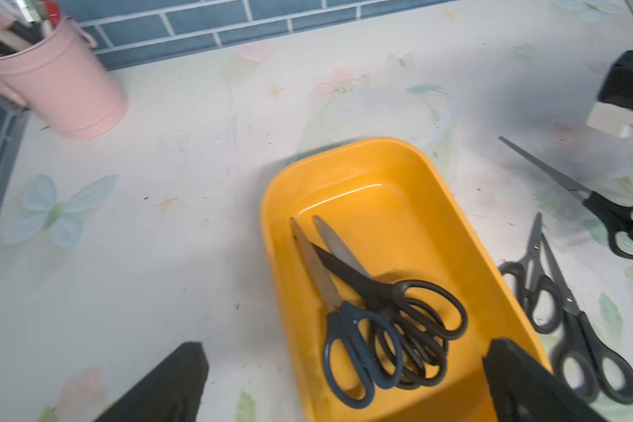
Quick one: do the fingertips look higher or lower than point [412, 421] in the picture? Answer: higher
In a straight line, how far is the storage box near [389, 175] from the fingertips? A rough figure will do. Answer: ~24 cm
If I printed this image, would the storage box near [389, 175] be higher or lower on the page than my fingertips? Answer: higher
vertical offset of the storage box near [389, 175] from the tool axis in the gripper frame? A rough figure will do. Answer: down by 6 cm
